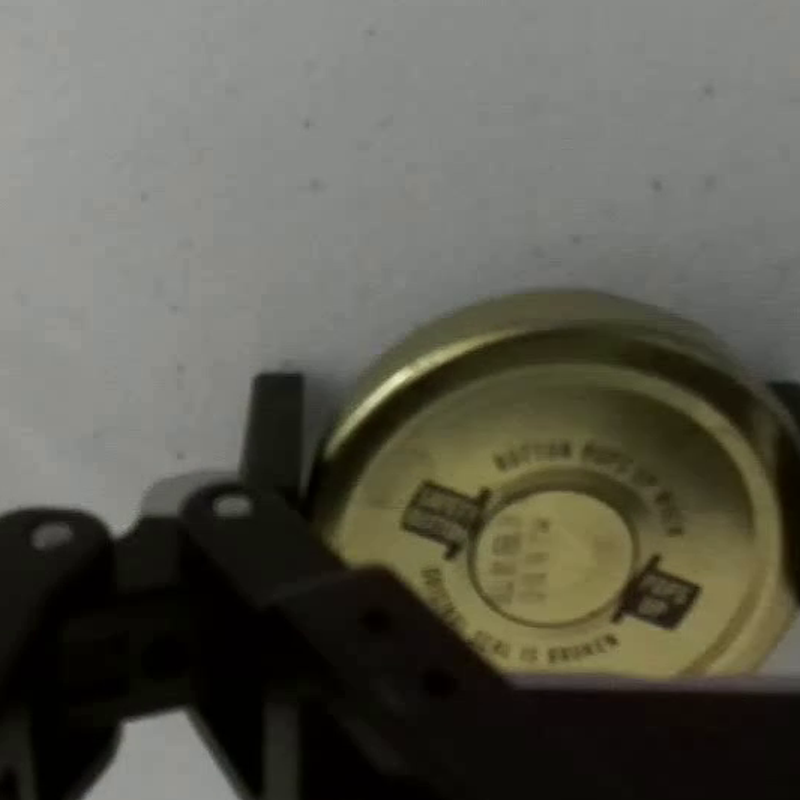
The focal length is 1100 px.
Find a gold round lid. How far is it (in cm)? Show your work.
Position in the image: (557, 515)
Endpoints: (330, 471), (785, 492)
Span in pixels = √((785 − 330)² + (492 − 471)²) = 455 px
Actual span ≈ 5.6 cm
Distance from the camera = focal length × actual span / span in pixels = 1100 × 5.6 / 455 = 13.5 cm
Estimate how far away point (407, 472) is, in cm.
13.5
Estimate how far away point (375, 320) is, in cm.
16.6
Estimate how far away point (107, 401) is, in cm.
17.2
